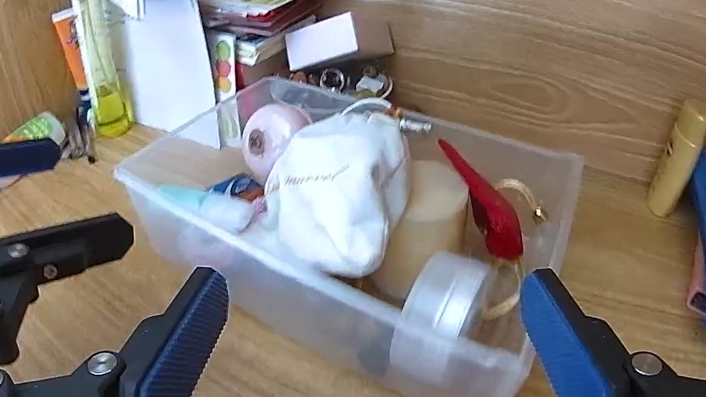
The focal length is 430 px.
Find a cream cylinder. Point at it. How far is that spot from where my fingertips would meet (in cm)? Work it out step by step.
Where the fingertips would meet: pixel (375, 282), depth ~ 12.9 cm
Cream cylinder: pixel (434, 216), depth ~ 22.4 cm
Ahead = object depth - fingertip depth = 22.4 - 12.9 = 9.5 cm
Right of the fingertips ~ 3.2 cm
Down from the fingertips ~ -0.9 cm
Total distance = sqrt(ahead**2 + right**2 + down**2) = sqrt(9.5**2 + 3.2**2 + (-0.9)**2) = 10.1 cm
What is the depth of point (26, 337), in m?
0.205
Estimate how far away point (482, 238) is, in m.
0.247
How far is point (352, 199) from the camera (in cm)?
19.5
